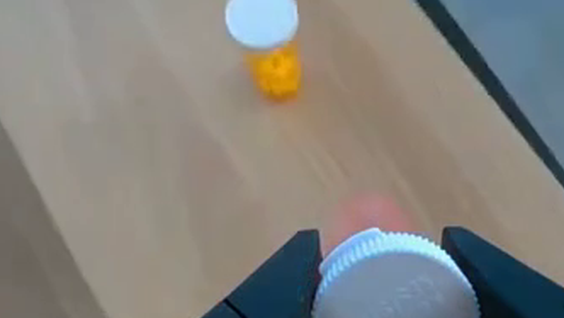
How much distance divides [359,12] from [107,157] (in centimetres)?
13.6

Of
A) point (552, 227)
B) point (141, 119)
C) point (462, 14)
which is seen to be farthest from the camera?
point (462, 14)

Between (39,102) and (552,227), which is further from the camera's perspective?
(39,102)

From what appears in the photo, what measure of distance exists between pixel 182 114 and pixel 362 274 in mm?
191

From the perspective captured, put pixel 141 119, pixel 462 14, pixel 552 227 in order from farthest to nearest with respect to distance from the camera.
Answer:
pixel 462 14 > pixel 141 119 > pixel 552 227

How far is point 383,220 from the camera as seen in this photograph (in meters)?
0.241

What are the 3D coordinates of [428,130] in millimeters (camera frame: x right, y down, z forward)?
(68, -13, 248)

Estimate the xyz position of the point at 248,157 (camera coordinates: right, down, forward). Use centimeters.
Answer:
(-1.4, -0.1, 25.3)

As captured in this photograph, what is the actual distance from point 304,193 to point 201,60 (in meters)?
0.081

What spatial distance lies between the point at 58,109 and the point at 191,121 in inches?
2.49

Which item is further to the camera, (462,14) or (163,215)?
(462,14)

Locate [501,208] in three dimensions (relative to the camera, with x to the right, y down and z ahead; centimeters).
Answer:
(9.8, 2.2, 23.7)

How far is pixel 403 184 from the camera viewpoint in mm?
244

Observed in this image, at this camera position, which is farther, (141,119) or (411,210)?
(141,119)

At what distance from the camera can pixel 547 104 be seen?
1221mm

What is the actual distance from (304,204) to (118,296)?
89 millimetres

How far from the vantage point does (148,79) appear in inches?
10.49

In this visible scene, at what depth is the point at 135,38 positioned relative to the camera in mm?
272

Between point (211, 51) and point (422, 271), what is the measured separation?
0.668 ft

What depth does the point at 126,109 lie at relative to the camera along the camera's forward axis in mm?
264

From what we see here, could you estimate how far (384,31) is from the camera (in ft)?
0.857

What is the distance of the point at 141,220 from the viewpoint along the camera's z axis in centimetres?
25.1

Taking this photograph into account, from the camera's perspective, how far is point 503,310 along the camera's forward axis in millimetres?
73
